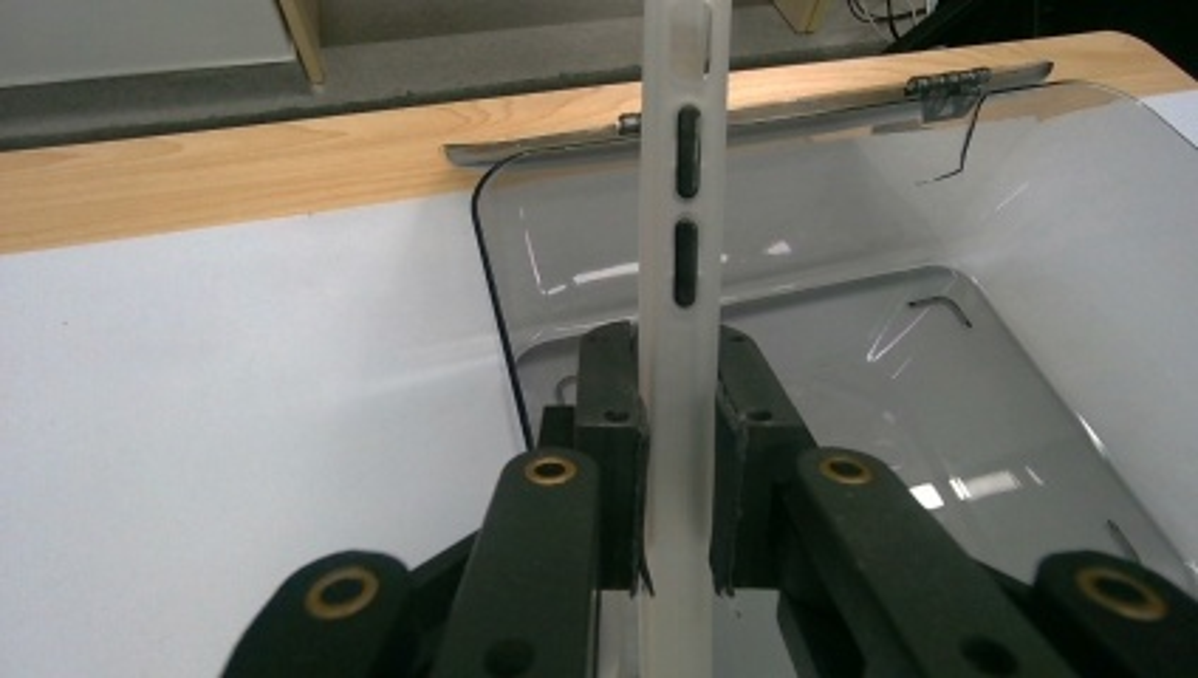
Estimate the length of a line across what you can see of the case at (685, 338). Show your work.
Actual size ≈ 1.1 cm
Edge pixels: (639, 337), (718, 340)
Size in the image = √((718 - 639)² + (340 - 337)²) = 79 px
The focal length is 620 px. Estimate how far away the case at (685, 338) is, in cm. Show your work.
Distance = focal length · actual size / size in the image = 620 · 1.1 / 79 = 8.6 cm
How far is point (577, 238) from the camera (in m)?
0.22
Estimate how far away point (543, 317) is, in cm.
25.9
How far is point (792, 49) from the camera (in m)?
1.48
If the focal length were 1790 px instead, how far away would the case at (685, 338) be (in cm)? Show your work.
Distance = focal length · actual size / size in the image = 1790 · 1.1 / 79 = 24.9 cm
